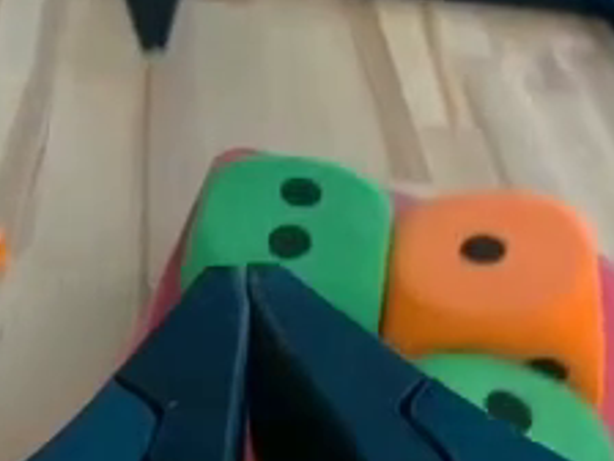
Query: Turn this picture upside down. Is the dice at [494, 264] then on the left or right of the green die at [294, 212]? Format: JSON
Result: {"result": "left"}
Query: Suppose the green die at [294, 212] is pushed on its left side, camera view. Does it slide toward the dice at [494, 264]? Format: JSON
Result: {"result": "yes"}
